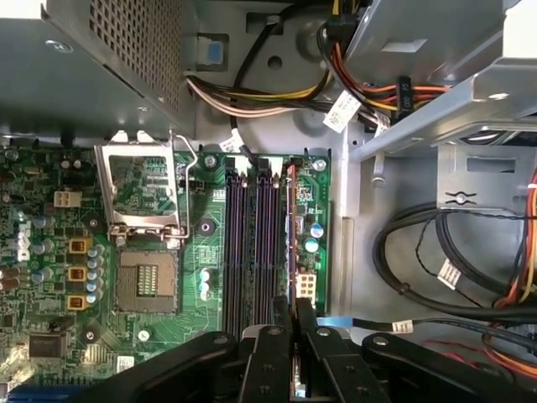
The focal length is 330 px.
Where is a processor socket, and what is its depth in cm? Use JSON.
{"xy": [148, 281], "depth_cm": 21.9}
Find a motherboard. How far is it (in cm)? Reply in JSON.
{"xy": [50, 278], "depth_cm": 22.0}
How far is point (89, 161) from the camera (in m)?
0.22
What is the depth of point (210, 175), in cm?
22.0
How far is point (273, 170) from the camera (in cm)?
20.5
